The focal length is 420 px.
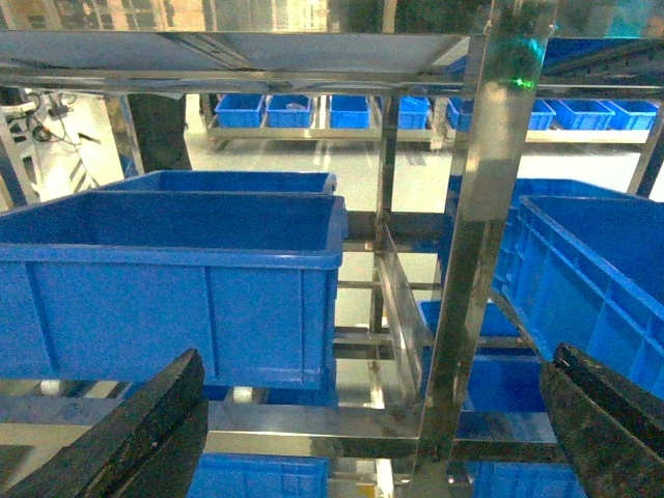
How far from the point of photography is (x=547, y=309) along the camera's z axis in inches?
21.31

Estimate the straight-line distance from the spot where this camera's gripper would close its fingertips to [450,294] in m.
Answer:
0.258

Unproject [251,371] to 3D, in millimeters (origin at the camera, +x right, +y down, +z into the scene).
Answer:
(-104, 127, 479)

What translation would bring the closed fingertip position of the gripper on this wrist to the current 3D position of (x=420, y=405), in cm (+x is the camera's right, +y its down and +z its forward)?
(7.1, 12.5, 32.7)

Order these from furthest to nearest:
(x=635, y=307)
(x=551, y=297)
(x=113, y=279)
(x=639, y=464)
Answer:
(x=551, y=297), (x=113, y=279), (x=635, y=307), (x=639, y=464)

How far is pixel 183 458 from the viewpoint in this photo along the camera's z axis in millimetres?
91

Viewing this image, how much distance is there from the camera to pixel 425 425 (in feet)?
1.390

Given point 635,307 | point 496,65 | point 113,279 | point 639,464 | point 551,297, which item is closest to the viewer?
point 639,464

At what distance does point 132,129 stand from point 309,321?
2.757 ft

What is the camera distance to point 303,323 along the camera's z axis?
0.454 m

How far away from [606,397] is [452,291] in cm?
26.5

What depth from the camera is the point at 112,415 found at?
3.06 inches

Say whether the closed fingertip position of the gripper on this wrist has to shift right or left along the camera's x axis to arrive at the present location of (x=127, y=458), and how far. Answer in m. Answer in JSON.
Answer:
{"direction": "left", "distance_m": 0.047}

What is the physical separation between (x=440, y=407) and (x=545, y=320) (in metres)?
0.227

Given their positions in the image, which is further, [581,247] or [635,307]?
[581,247]

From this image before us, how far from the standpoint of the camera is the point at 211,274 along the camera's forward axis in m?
0.433

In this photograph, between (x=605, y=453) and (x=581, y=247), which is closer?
(x=605, y=453)

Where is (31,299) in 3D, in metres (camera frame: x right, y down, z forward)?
(-0.331, 0.041, 0.444)

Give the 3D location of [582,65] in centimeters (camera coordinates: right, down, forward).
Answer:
(28.4, -23.1, 49.4)

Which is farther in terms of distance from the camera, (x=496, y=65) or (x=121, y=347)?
(x=121, y=347)

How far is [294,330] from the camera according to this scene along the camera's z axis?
17.95 inches

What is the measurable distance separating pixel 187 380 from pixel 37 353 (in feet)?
1.666

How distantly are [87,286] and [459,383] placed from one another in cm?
39.3

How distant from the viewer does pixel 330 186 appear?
90.9 cm

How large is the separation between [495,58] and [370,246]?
0.846m

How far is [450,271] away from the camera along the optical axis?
33.4cm

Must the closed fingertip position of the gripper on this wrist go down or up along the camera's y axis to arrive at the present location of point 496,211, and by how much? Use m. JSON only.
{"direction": "up", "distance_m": 0.059}
